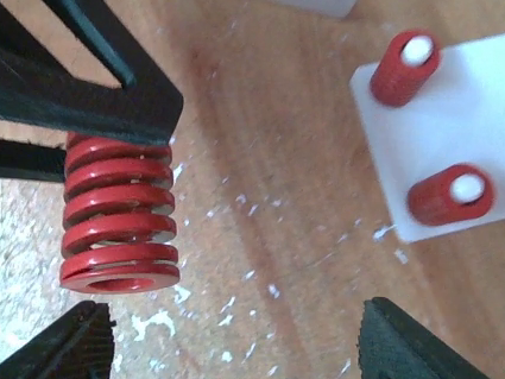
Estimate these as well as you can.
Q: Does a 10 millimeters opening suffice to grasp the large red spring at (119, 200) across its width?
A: No
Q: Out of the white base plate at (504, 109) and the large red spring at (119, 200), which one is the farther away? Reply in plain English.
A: The white base plate sits farther back.
